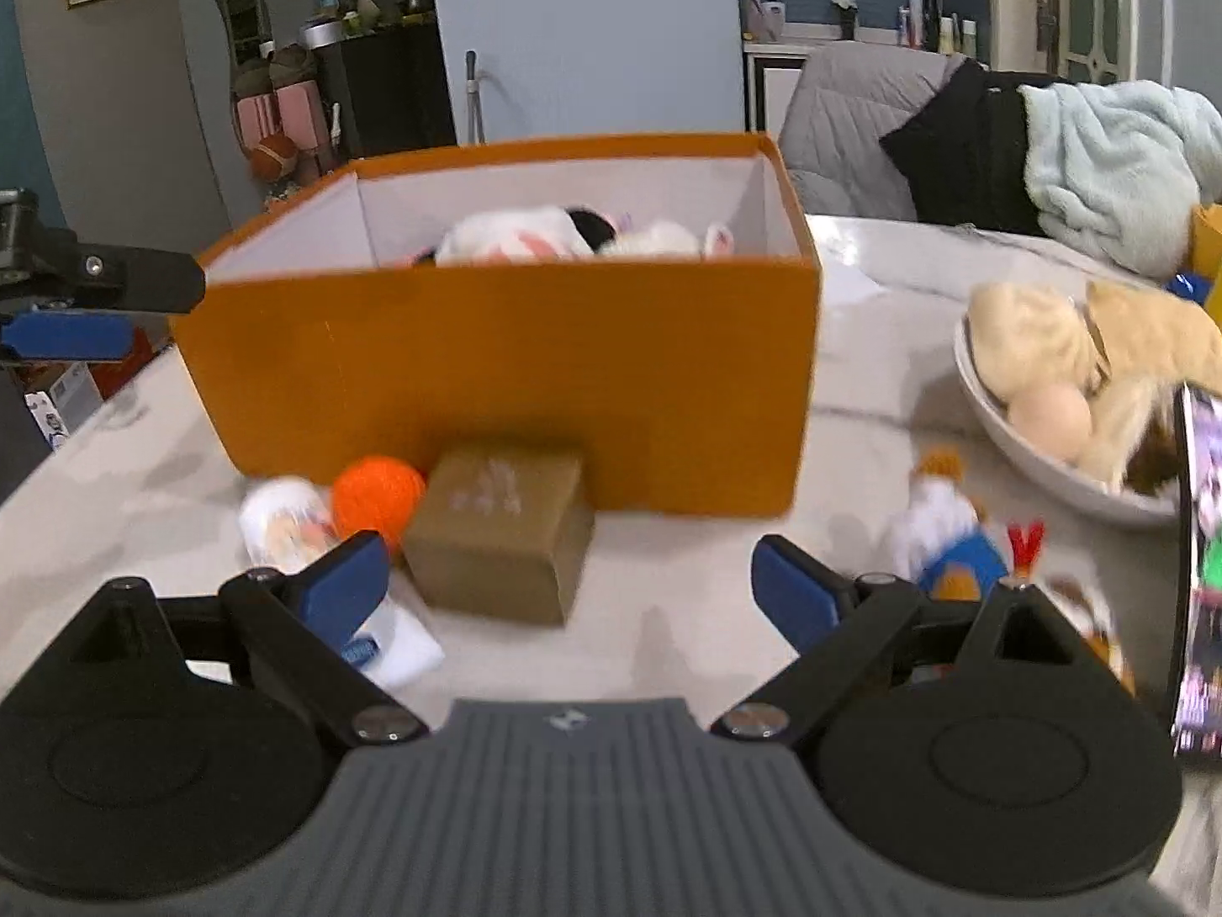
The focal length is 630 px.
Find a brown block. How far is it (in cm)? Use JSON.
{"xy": [504, 535], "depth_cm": 20.8}
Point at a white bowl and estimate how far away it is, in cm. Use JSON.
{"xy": [1063, 476], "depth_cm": 19.2}
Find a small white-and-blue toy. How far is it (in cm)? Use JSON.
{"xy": [949, 539], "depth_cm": 16.7}
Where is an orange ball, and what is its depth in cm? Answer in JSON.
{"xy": [375, 495], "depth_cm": 23.1}
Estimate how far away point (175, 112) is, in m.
1.960
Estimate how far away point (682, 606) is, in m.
0.226
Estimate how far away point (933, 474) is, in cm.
18.8
